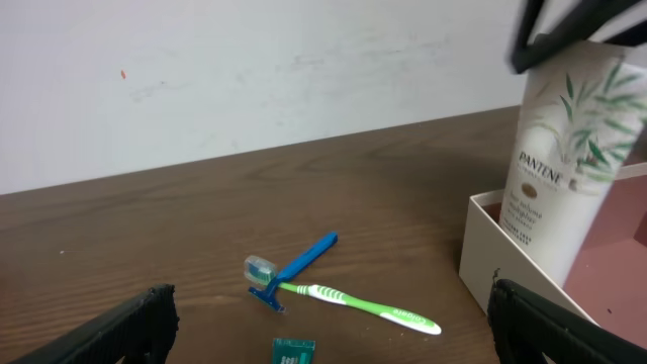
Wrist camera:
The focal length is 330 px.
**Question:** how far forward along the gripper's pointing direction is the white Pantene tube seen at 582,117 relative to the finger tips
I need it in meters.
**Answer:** It's 0.103 meters.

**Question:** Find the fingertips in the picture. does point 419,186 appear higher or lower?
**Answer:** In the picture, point 419,186 appears higher than the fingertips.

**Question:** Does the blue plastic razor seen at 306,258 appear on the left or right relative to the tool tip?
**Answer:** Left for the blue plastic razor seen at 306,258.

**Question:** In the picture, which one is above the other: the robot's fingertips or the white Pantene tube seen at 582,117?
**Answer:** The white Pantene tube seen at 582,117 appears above the robot's fingertips in the picture.

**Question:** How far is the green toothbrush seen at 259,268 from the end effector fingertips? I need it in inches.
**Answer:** 9.4 inches.

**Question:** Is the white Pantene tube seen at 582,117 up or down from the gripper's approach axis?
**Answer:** To aim directly at the white Pantene tube seen at 582,117, the end effector must shift, in its own frame, up.

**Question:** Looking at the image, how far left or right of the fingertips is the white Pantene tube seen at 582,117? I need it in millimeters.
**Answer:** Around 139 millimeters to the right.

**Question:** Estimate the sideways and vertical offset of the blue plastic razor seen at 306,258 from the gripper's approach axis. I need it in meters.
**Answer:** Move the gripper 0.020 meters to the left and 0.148 meters down.

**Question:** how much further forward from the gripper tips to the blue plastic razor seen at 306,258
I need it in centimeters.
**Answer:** Approximately 20.1 centimeters.

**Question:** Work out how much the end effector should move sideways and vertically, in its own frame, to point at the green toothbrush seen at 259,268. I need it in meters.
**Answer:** Aligning the claw with the green toothbrush seen at 259,268 in the gripper's own frame takes 0.065 meters to the left and 0.143 meters down.

